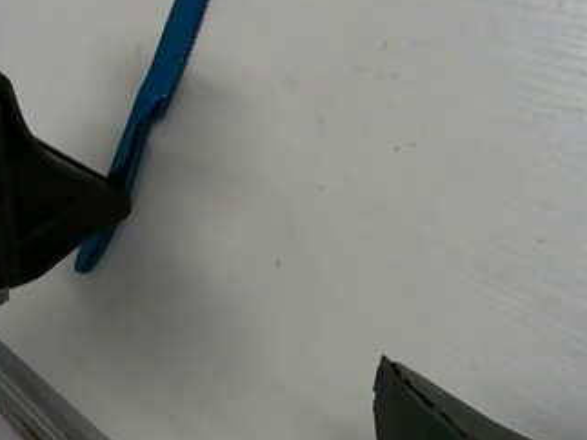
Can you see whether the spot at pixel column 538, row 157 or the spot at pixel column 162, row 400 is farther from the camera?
The spot at pixel column 162, row 400.
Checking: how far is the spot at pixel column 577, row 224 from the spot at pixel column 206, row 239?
~16.5 cm.
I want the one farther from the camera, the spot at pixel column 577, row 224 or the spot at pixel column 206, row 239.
The spot at pixel column 206, row 239.
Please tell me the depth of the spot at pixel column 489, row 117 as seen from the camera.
~26.3 cm.
